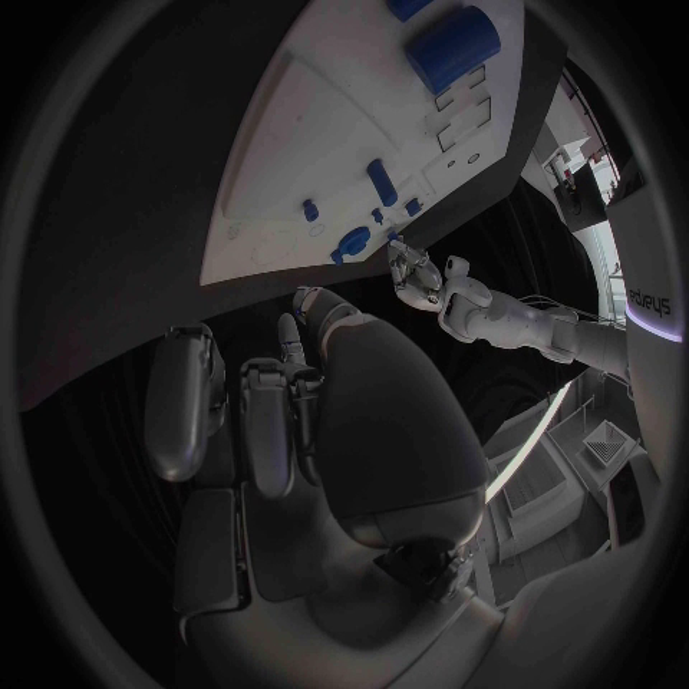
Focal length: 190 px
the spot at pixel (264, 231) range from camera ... 0.191 meters.
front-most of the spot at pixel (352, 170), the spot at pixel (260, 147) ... The spot at pixel (260, 147).
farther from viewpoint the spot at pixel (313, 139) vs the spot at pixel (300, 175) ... The spot at pixel (300, 175).
